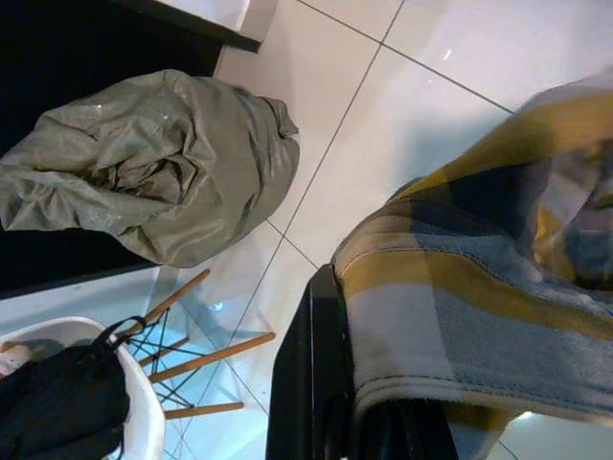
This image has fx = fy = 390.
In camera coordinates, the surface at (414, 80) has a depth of 33 in.
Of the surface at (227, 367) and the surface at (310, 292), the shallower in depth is the surface at (310, 292).
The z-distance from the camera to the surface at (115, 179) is 32 in.
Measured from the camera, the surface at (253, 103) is 37 in away.
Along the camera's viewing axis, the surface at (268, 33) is 41 in out.
